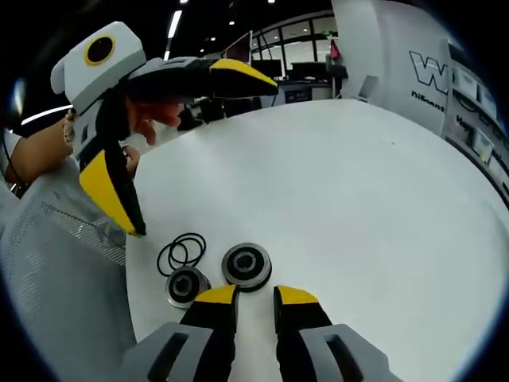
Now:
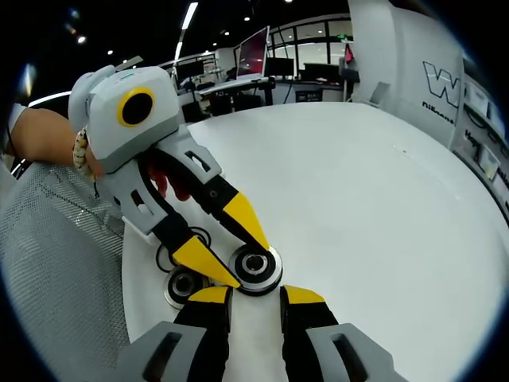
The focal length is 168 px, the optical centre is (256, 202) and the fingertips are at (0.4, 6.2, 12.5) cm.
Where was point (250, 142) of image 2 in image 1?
[240, 147]
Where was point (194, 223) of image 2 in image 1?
[189, 229]
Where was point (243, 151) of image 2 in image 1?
[234, 156]
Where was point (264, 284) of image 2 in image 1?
[253, 280]
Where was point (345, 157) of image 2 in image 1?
[333, 155]
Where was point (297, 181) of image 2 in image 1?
[285, 181]
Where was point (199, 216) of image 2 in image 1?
[193, 222]
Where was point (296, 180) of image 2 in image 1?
[284, 180]
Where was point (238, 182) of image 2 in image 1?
[230, 187]
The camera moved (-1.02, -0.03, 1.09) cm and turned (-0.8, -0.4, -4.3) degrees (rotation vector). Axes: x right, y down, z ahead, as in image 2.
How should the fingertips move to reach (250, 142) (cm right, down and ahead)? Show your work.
In image 1: (240, 147)
Lens distortion: small
Corrected for the turn = (240, 147) rotated by (0.8, 0.4, 4.3) degrees = (245, 143)
Disparity in x = 245 - 250 = -5 px, too small to triangulate
Depth by eye ≈ 31.9 cm
Right of the camera ≈ -1.1 cm
Down from the camera ≈ -12.1 cm
From the fingertips = (right, down, depth) - fingertips = (-1.1, -12.1, 31.9) - (0.4, 6.2, 12.5) = (-1.5, -18.3, 19.4) cm
Between the fingers? no
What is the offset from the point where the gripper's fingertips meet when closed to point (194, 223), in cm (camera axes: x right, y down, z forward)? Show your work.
In image 1: (189, 229)
Lens distortion: small
Corrected for the turn = (189, 229) rotated by (0.8, 0.4, 4.3) degrees = (189, 222)
Disparity in x = 189 - 194 = -5 px, too small to triangulate
Depth by eye ≈ 18.0 cm
Right of the camera ≈ -7.0 cm
Down from the camera ≈ 2.3 cm
From the fingertips = (right, down, depth) - fingertips = (-7.0, 2.3, 18.0) - (0.4, 6.2, 12.5) = (-7.4, -3.9, 5.5) cm
Between the fingers? no
